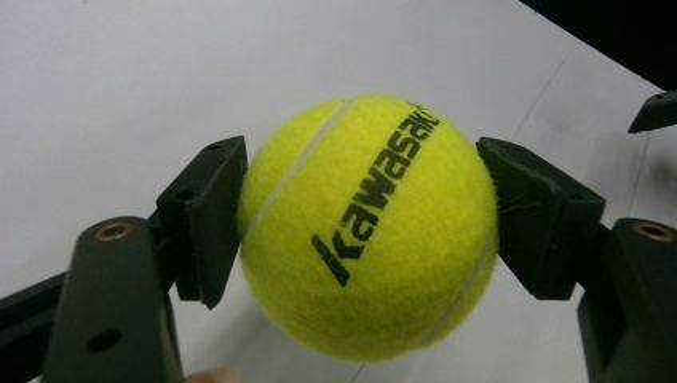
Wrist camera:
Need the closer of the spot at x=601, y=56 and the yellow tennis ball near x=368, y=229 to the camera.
yellow tennis ball near x=368, y=229
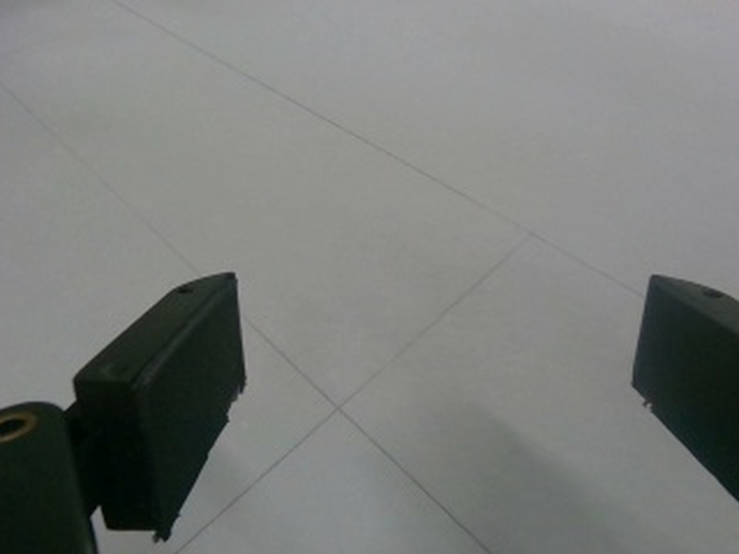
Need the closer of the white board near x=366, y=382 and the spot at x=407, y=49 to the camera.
white board near x=366, y=382
